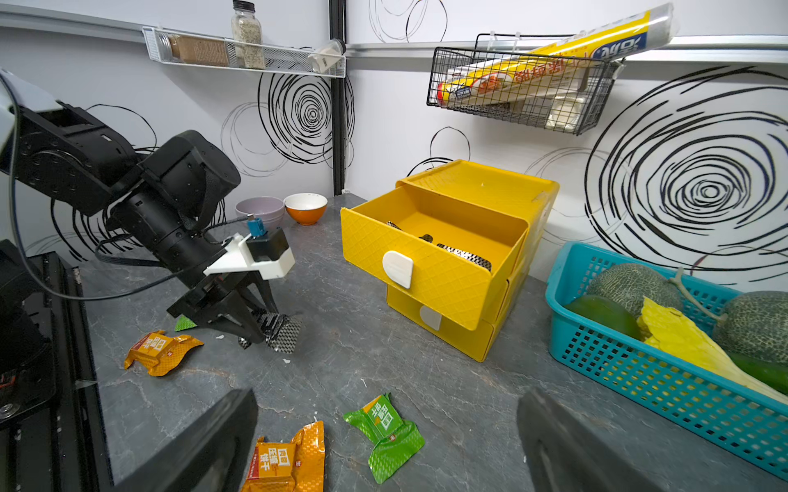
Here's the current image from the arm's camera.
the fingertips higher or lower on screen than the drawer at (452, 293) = lower
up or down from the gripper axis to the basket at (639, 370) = down
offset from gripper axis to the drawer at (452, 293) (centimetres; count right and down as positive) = [6.2, 7.0]
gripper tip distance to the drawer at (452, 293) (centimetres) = 18.2
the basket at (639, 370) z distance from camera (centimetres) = 35.3
